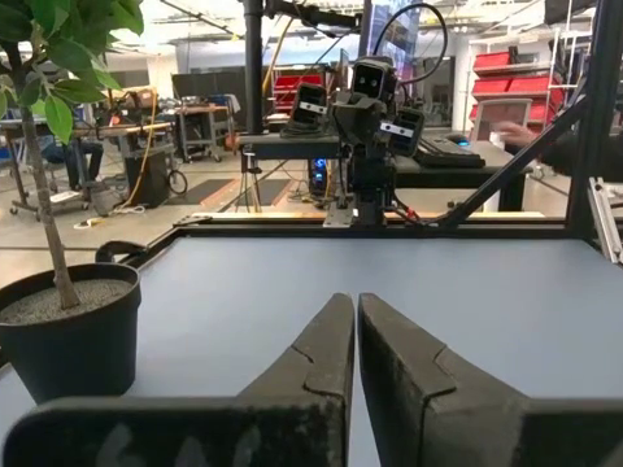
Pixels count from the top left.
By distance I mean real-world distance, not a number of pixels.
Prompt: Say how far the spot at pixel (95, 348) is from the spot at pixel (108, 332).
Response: 1.5 cm

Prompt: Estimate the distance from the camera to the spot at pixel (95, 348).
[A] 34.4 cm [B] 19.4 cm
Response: [A]

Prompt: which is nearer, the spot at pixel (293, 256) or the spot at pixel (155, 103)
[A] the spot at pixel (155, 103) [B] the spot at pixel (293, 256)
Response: [B]

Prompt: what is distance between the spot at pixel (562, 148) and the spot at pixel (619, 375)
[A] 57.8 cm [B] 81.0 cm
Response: [A]

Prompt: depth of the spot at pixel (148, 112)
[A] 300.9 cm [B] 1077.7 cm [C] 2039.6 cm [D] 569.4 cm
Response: [D]

